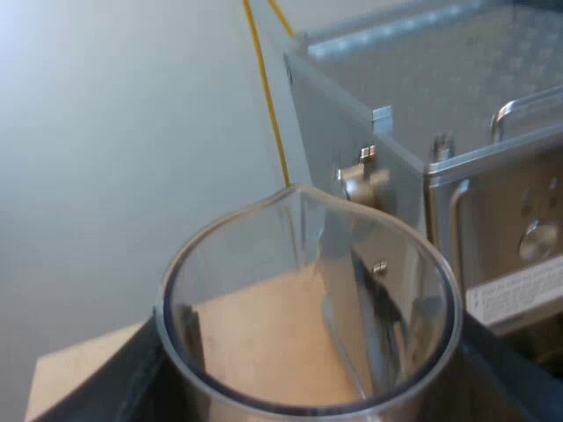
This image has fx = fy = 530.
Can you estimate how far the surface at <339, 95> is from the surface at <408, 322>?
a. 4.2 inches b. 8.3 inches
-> b. 8.3 inches
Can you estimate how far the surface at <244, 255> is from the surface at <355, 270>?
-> 1.0 inches
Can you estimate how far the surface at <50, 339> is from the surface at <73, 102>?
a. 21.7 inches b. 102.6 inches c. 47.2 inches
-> a. 21.7 inches
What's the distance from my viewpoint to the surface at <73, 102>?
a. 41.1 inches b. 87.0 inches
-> a. 41.1 inches
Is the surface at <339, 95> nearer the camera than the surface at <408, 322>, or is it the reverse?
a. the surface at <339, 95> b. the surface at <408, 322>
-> b. the surface at <408, 322>
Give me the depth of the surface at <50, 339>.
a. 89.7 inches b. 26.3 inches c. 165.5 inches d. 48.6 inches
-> d. 48.6 inches
